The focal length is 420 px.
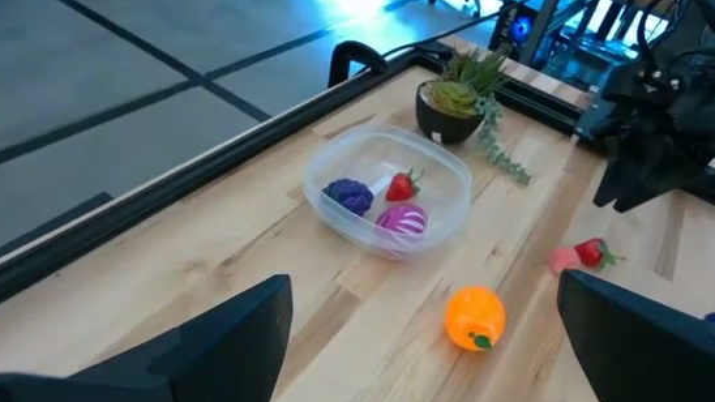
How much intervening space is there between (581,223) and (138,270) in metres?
0.500

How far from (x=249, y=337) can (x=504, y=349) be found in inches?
13.96

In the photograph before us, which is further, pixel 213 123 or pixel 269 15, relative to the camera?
pixel 269 15

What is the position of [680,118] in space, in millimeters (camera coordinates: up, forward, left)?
(74, 357, -287)

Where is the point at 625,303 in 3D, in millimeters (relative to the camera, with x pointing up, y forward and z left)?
(-20, 79, -53)

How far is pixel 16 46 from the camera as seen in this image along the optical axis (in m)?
2.191

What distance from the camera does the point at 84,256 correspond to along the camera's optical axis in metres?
0.398

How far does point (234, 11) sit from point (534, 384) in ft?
9.800

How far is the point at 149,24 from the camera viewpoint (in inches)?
100.32

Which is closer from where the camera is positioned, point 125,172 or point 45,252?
point 45,252

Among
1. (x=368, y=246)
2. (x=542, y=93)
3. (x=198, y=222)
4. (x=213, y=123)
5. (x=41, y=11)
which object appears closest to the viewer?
(x=368, y=246)

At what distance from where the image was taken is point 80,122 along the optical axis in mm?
1844

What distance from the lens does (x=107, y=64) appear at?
218.4cm

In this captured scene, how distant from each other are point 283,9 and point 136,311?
116.61 inches

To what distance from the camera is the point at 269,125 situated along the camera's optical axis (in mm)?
555

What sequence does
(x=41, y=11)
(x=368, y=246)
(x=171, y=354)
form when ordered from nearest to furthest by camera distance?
(x=171, y=354)
(x=368, y=246)
(x=41, y=11)

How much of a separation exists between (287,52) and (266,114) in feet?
2.129

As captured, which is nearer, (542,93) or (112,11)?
(542,93)

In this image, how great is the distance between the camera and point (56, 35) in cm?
232.2

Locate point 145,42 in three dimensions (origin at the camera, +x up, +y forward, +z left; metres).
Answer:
(0.859, 2.394, 1.147)

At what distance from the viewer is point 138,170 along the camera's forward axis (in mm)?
1683

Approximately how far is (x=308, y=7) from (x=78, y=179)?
2.060 metres

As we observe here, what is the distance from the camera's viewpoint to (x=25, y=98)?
6.286ft
